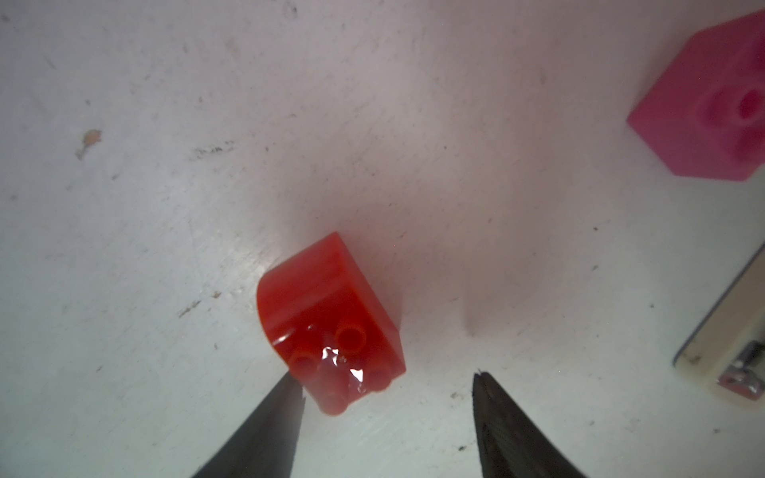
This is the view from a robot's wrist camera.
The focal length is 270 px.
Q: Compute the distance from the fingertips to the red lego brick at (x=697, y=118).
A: 124 mm.
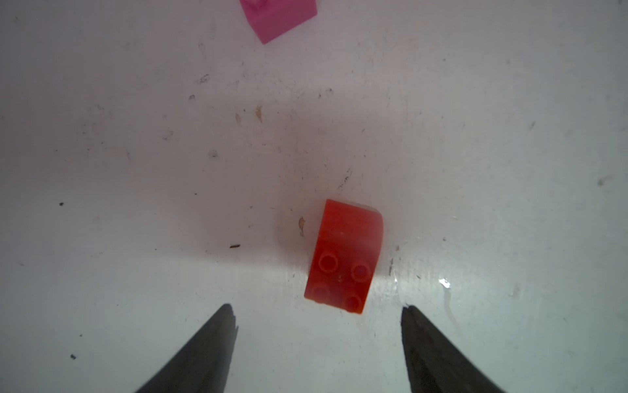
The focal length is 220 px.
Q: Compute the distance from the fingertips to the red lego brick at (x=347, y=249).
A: 32 mm.
